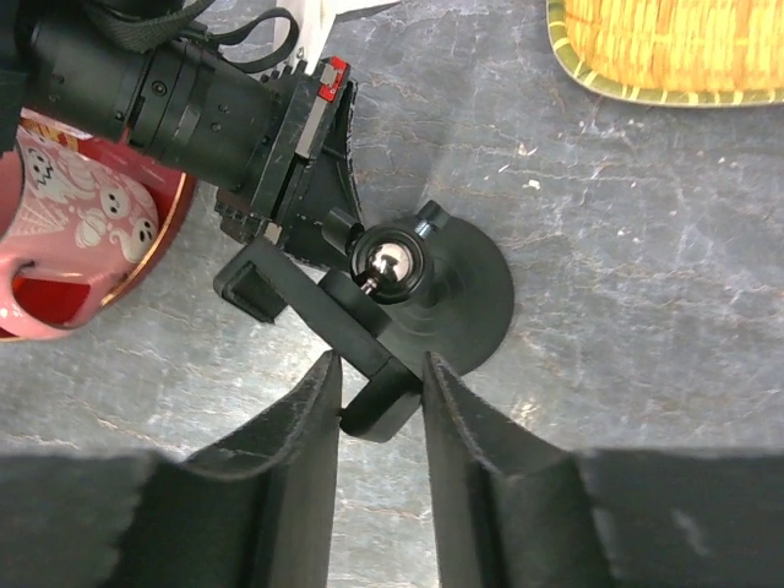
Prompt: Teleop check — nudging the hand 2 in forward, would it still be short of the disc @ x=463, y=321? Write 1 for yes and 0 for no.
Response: 1

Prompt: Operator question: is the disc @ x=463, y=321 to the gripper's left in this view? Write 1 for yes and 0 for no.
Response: 0

